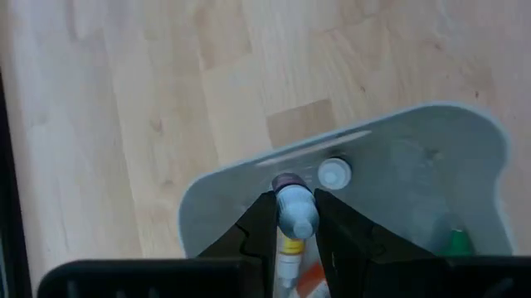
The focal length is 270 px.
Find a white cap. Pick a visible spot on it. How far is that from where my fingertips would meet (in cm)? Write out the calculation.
Where the fingertips would meet: at (292, 199), depth ≈ 11.0 cm
White cap: at (334, 172), depth ≈ 14.5 cm
Ahead = object depth - fingertip depth = 14.5 - 11.0 = 3.5 cm
Right of the fingertips ≈ 2.6 cm
Down from the fingertips ≈ -0.8 cm
Straight-line distance = √(ahead² + right² + down²) = √(3.5² + 2.6² + (-0.8)²) = 4.4 cm
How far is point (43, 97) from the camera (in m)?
0.275
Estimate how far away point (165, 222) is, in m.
0.225
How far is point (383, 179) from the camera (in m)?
0.161
